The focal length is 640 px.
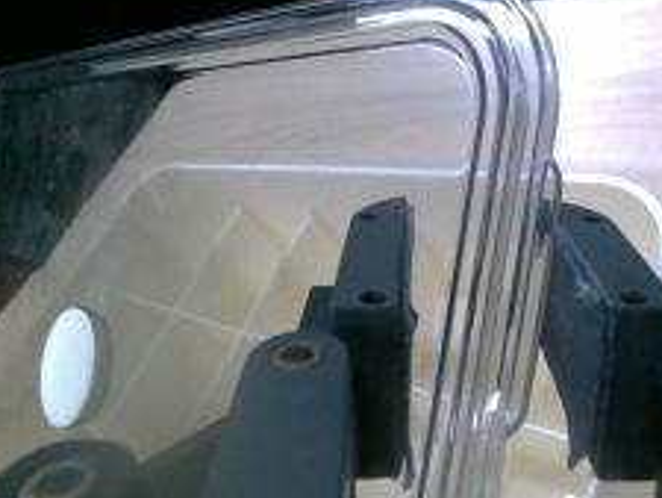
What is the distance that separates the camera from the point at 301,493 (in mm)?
50

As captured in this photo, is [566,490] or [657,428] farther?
[566,490]

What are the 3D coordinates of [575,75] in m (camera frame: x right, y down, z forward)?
(0.126, -0.090, 0.313)

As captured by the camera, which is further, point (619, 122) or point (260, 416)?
point (619, 122)

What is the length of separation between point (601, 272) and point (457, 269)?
0.097ft

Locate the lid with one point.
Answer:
(283, 113)

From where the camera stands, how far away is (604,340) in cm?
7.1

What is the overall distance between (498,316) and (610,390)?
2.8cm

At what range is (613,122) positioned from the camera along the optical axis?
281 mm

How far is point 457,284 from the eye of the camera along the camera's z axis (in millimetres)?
104

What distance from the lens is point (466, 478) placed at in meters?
0.097

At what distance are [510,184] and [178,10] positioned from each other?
1.238 m

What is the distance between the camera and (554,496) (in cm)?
20.9

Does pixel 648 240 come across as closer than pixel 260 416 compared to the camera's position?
No

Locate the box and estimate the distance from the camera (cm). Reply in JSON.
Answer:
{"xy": [619, 195], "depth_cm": 16.8}

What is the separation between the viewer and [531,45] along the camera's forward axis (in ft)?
0.334

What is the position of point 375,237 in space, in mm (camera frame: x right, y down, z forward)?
(7, -2, 93)

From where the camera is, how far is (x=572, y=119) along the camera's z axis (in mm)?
297
